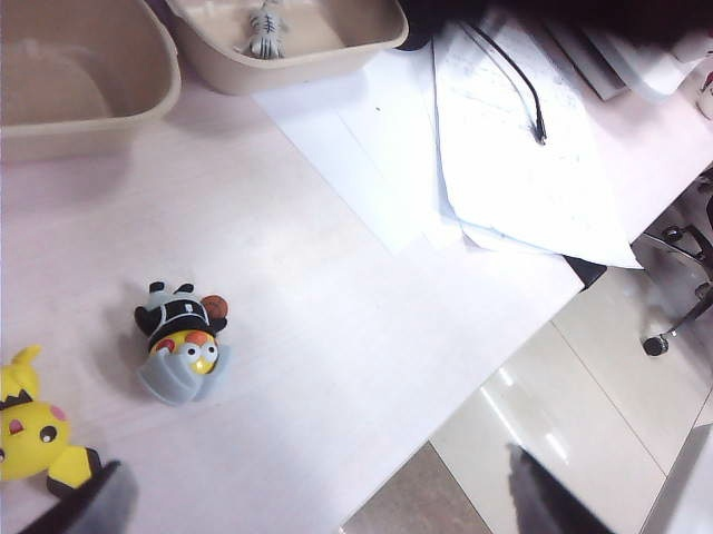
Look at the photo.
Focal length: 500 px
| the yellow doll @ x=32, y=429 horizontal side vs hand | Left |
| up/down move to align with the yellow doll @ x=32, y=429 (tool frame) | 7 cm down |
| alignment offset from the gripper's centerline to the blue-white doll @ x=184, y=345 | 7 cm left / 6 cm down |
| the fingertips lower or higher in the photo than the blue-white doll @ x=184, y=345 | Lower |
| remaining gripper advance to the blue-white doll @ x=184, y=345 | 12 cm |
